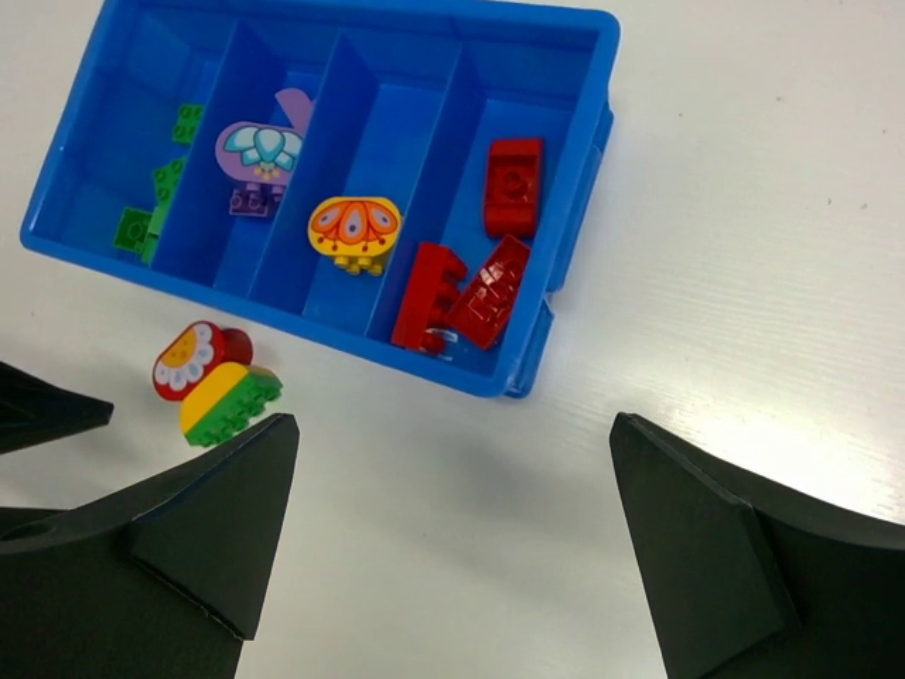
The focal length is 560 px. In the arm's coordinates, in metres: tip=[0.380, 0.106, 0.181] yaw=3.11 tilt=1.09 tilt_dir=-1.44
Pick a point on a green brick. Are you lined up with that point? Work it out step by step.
Green brick: at (136, 219)
Spot straight below the gripper: (550, 447)
Error right in the image ≈ -0.300 m
Error up in the image ≈ 0.171 m
Image right, in the arm's axes = (cos(yaw), sin(yaw)) = (cos(3.11), sin(3.11)) = (-1.000, 0.032)
Image up, in the arm's axes = (-sin(yaw), cos(yaw)) = (-0.032, -1.000)
Move = error right × image right + error up × image up = -0.300 × (-1.000, 0.032) + 0.171 × (-0.032, -1.000) = (0.295, -0.181) m
Target = tip + move = (0.380, 0.106) + (0.295, -0.181) = (0.675, -0.075) m
Distance to move = √(0.295² + (-0.181)²) = 0.346 m
Lined up (within 0.02 m)? 0.346 ≥ 0.02, so no
